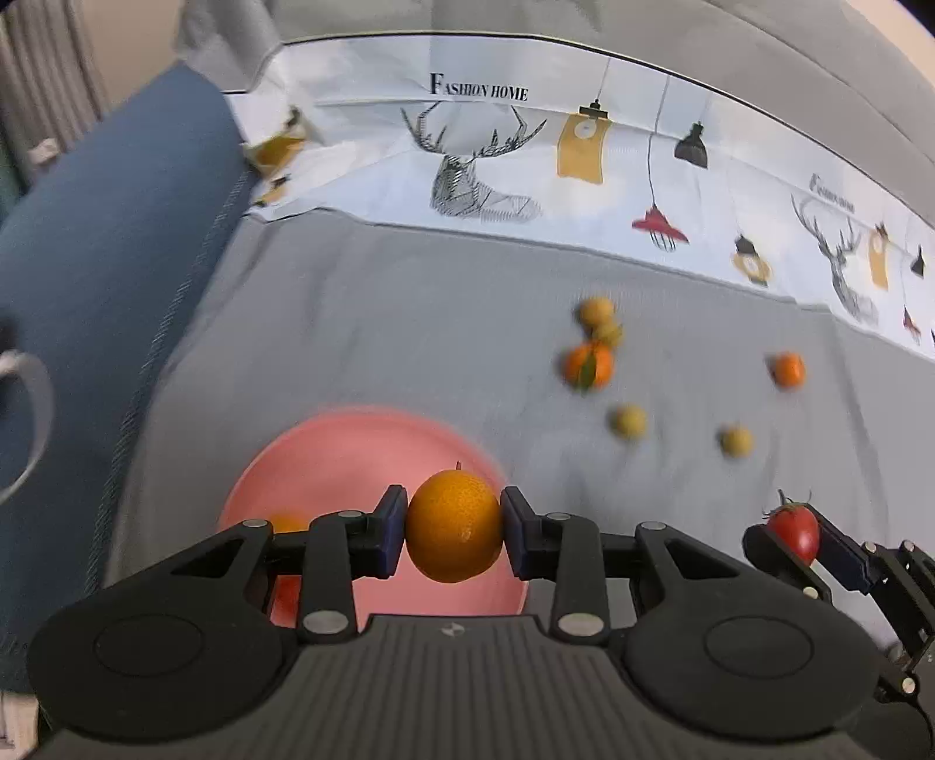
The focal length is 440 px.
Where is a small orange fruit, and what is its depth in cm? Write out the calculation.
Location: (589, 365)
Opposite edges: (588, 342), (588, 389)
Size in the image = 389 - 342 = 47 px
Physical size ≈ 3.9 cm
Depth = focal length * physical size / size in the image = 440 * 3.9 / 47 = 36.5 cm
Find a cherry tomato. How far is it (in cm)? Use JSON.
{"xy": [793, 521], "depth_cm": 14.3}
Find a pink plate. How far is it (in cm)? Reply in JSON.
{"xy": [339, 460], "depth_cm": 29.1}
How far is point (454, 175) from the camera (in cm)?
45.3
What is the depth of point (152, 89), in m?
0.313
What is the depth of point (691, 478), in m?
0.314
